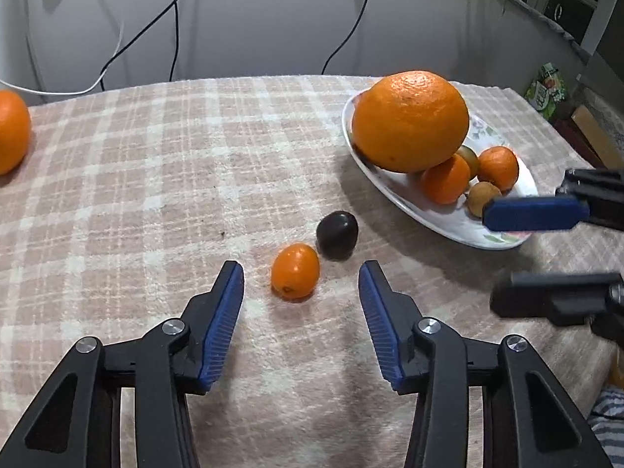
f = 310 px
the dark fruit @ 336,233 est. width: 23mm
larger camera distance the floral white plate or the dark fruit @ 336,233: The floral white plate
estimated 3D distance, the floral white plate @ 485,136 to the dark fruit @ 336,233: 202mm
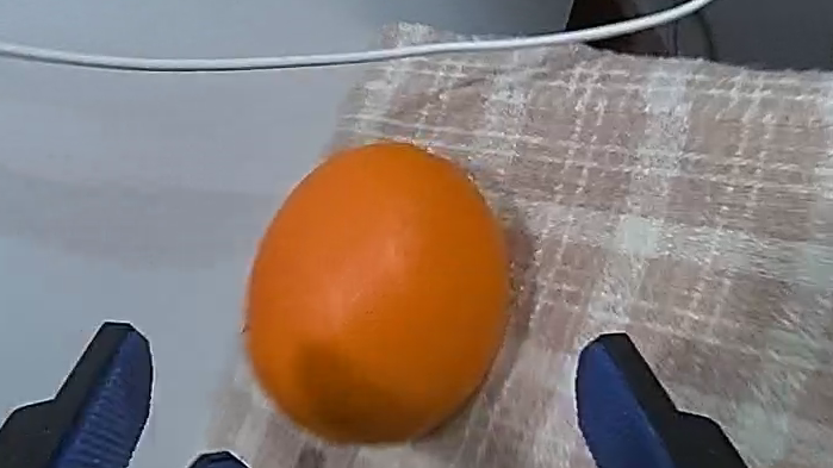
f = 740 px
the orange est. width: 63mm
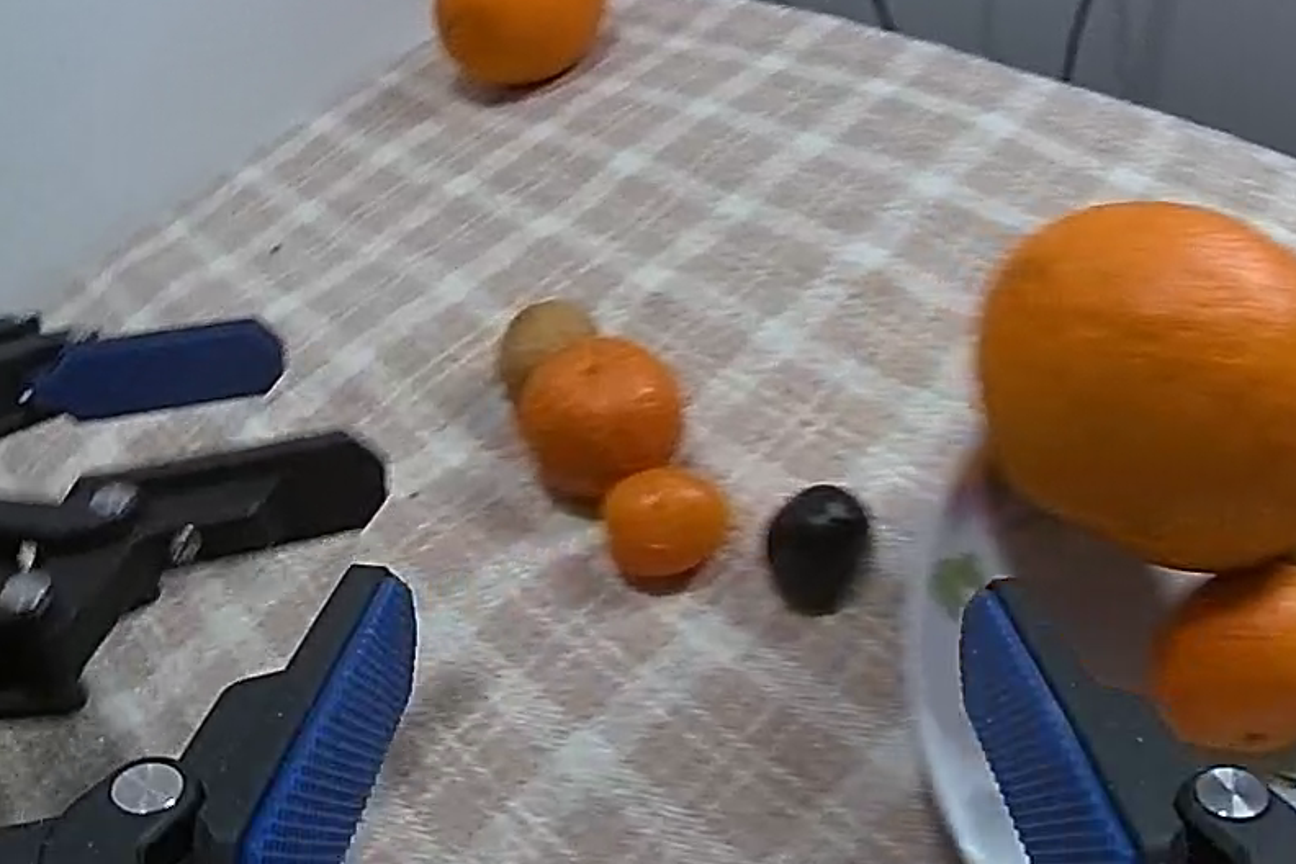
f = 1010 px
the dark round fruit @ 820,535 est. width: 22mm
